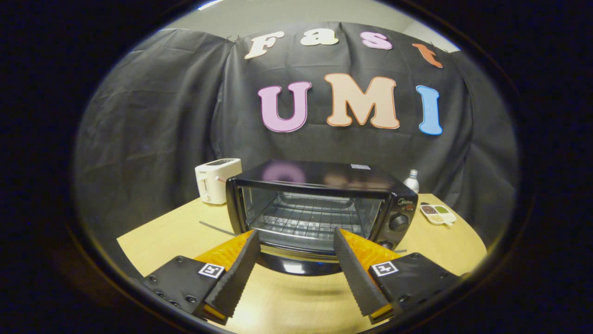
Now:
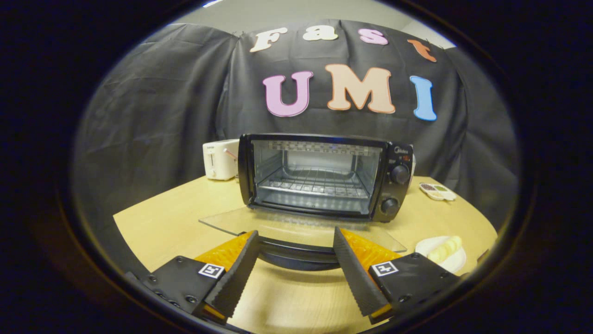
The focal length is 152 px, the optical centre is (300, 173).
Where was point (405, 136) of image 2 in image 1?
[408, 152]
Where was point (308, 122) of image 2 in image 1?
[306, 138]
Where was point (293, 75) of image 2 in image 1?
[289, 86]
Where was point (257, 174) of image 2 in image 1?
[248, 215]
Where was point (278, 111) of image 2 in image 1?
[274, 126]
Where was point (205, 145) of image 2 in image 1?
[197, 169]
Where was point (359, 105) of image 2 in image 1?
[361, 121]
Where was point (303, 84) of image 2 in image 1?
[301, 97]
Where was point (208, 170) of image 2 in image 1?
[202, 195]
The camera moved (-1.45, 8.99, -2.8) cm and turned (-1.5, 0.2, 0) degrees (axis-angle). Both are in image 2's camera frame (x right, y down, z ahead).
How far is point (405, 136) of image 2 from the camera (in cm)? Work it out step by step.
Match in image 1: (408, 152)
Lens distortion: too large to triangulate
Depth: about 63.2 cm
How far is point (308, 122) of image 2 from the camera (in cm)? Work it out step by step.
Match in image 1: (306, 138)
Lens distortion: too large to triangulate
Depth: about 74.0 cm
